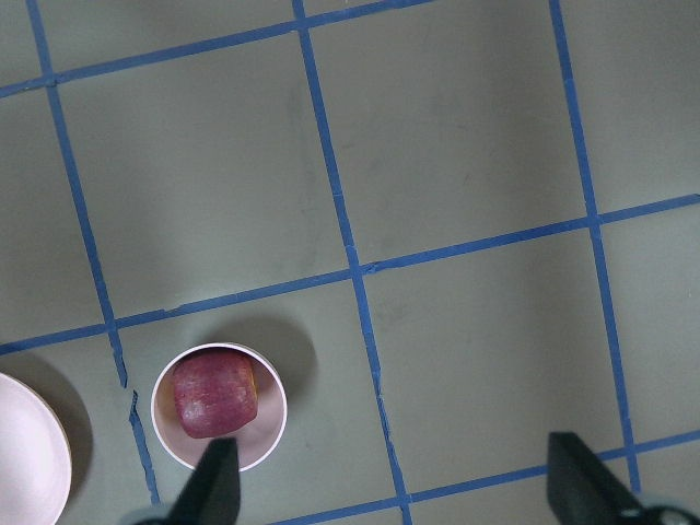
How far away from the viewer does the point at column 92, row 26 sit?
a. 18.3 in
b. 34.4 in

a

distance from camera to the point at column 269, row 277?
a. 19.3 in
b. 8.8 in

a

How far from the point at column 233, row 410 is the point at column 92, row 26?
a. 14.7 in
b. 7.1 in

a

